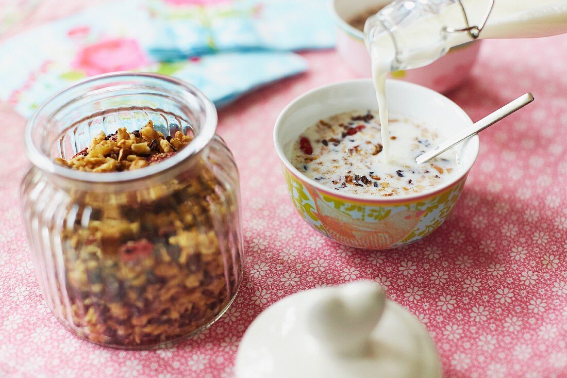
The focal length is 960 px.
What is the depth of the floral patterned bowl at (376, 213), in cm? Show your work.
Endpoints: (274, 148), (479, 148)
Actual size ~ 12.2 cm
Size in the image = 479 - 274 = 205 px
Distance = focal length * actual size / size in the image = 960 * 12.2 / 205 = 57.1 cm
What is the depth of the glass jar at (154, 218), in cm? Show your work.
Endpoints: (132, 72), (132, 348)
Actual size ~ 14.9 cm
Size in the image = 348 - 72 = 276 px
Distance = focal length * actual size / size in the image = 960 * 14.9 / 276 = 51.8 cm
